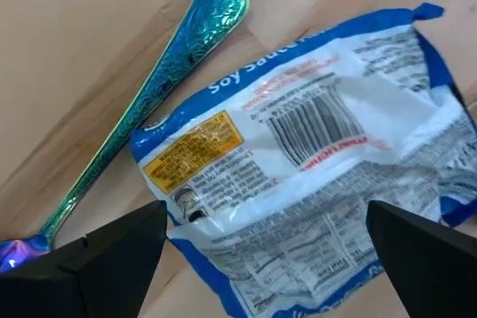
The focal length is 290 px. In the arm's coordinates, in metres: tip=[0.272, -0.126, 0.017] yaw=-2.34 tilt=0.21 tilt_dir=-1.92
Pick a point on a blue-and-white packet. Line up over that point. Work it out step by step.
Blue-and-white packet: at (313, 151)
Spot straight below the gripper: (270, 211)
Error right in the image ≈ 0.015 m
Error up in the image ≈ 0.024 m
Image right, in the arm's axes = (cos(yaw), sin(yaw)) = (cos(-2.34), sin(-2.34)) = (-0.696, -0.718)
Image up, in the arm's axes = (-sin(yaw), cos(yaw)) = (0.718, -0.696)
Move = error right × image right + error up × image up = 0.015 × (-0.696, -0.718) + 0.024 × (0.718, -0.696) = (0.007, -0.027) m
Goal = tip + move = (0.272, -0.126) + (0.007, -0.027) = (0.279, -0.153) m
Distance to move = √(0.007² + (-0.027)²) = 0.028 m
Lined up before moving (within 0.02 m)? 0.028 ≥ 0.02, so no
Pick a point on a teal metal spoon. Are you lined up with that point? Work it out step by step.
Teal metal spoon: at (162, 88)
Spot straight below the gripper: (270, 211)
Error right in the image ≈ -0.038 m
Error up in the image ≈ 0.045 m
Image right, in the arm's axes = (cos(yaw), sin(yaw)) = (cos(-2.34), sin(-2.34)) = (-0.696, -0.718)
Image up, in the arm's axes = (-sin(yaw), cos(yaw)) = (0.718, -0.696)
Move = error right × image right + error up × image up = -0.038 × (-0.696, -0.718) + 0.045 × (0.718, -0.696) = (0.059, -0.004) m
Goal = tip + move = (0.272, -0.126) + (0.059, -0.004) = (0.331, -0.130) m
Distance to move = √(0.059² + (-0.004)²) = 0.059 m
Lined up (within 0.02 m)? 0.059 ≥ 0.02, so no
